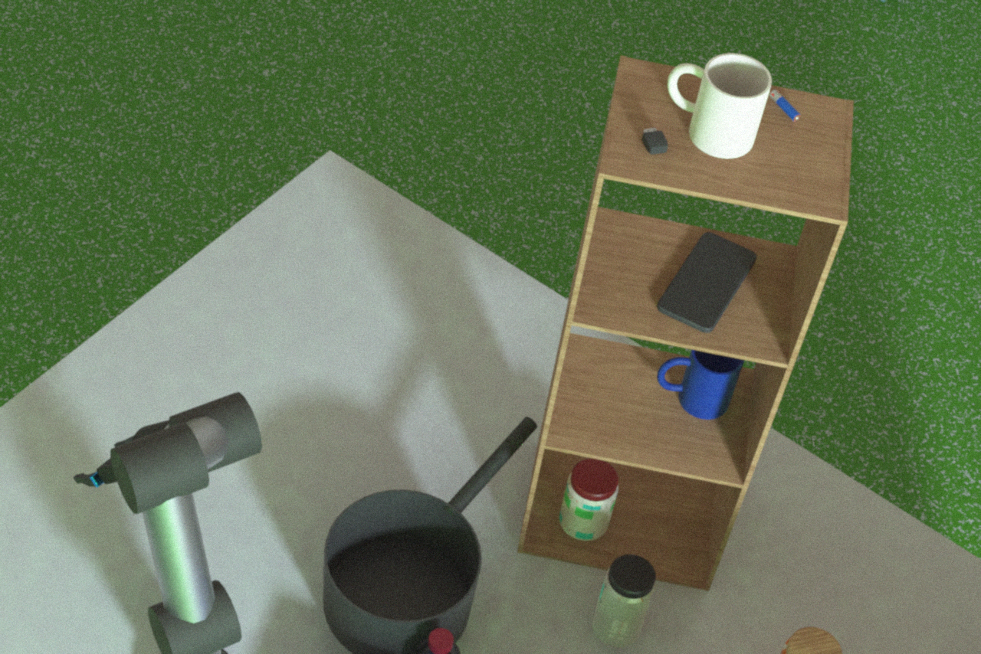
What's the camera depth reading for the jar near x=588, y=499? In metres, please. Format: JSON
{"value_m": 2.35}
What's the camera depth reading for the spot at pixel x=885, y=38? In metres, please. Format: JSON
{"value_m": 4.27}
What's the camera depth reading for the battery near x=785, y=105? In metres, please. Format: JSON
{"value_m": 1.95}
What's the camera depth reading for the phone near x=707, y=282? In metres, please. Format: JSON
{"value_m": 2.09}
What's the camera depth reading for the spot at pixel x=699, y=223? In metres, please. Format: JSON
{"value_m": 3.80}
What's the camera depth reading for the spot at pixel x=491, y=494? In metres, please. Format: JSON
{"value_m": 2.46}
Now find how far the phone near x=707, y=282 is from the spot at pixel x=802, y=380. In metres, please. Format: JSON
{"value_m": 1.51}
